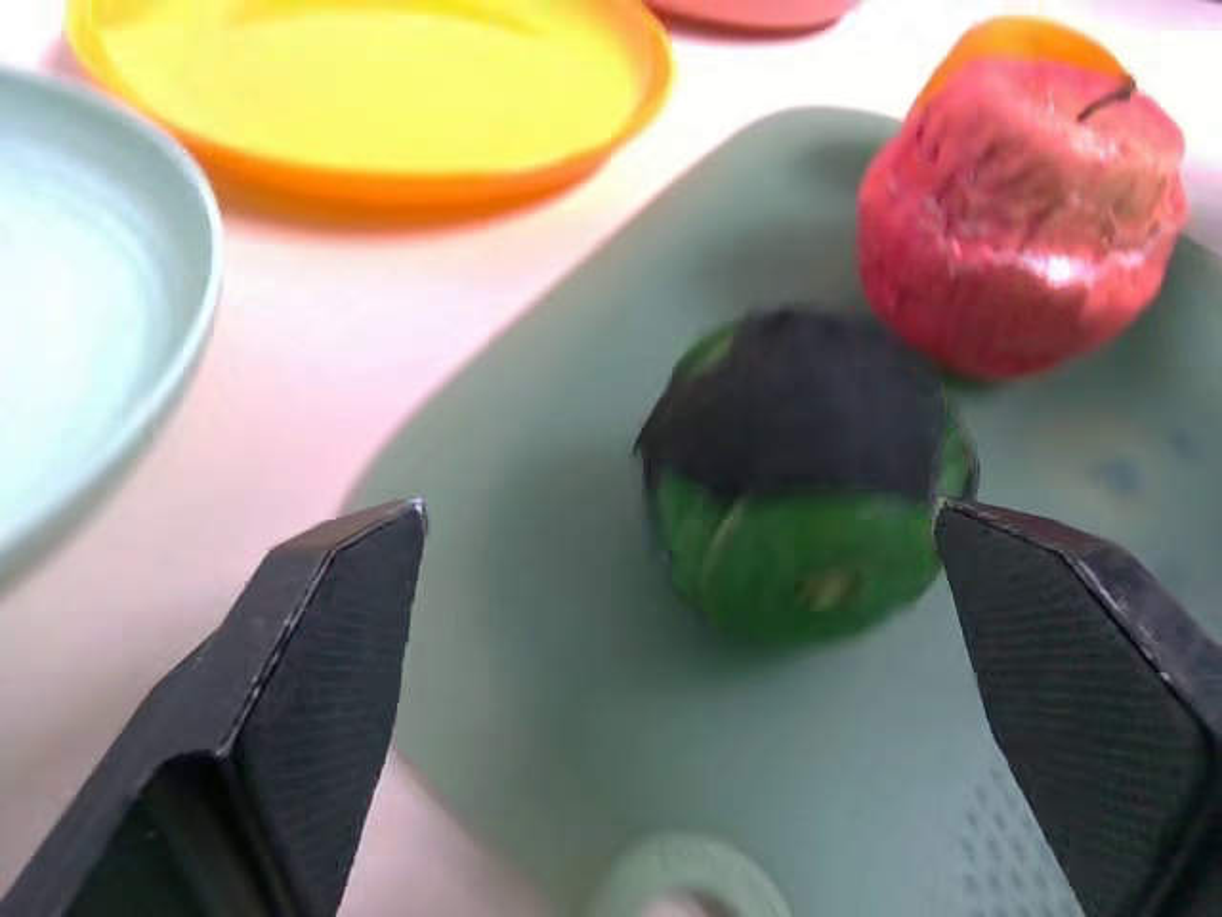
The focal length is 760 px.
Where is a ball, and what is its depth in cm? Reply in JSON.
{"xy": [802, 480], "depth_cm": 12.0}
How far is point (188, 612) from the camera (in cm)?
14.1
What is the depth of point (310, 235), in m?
0.215
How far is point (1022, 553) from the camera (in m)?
0.081
